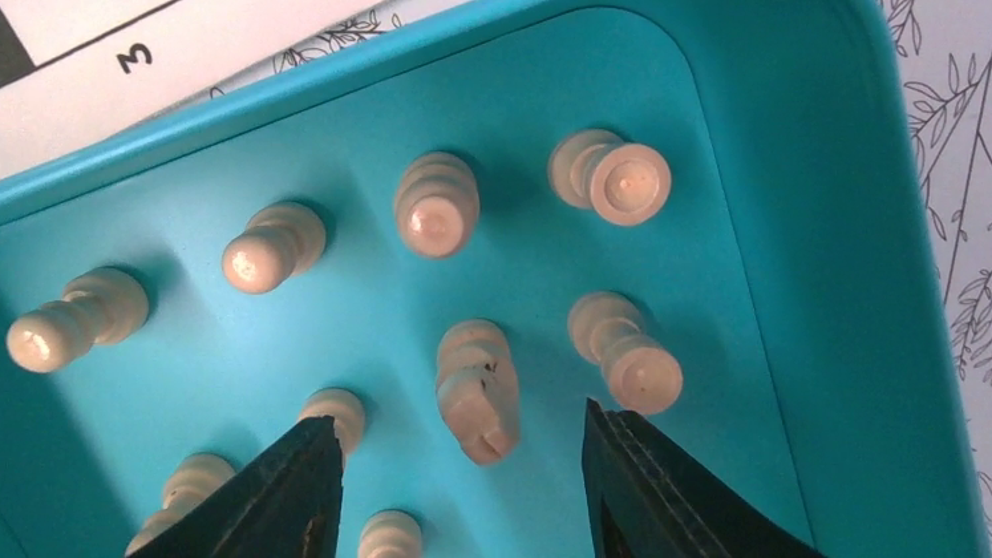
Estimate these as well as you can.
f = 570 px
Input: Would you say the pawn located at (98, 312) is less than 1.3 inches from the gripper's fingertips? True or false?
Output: False
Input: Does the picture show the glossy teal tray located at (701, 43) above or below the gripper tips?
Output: In the picture, the glossy teal tray located at (701, 43) is above the gripper tips.
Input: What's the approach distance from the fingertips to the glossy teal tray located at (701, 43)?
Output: Close to 4.7 centimetres.
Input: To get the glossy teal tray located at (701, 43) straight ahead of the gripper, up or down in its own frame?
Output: You'd move up.
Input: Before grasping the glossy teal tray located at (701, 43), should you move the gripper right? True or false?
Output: True
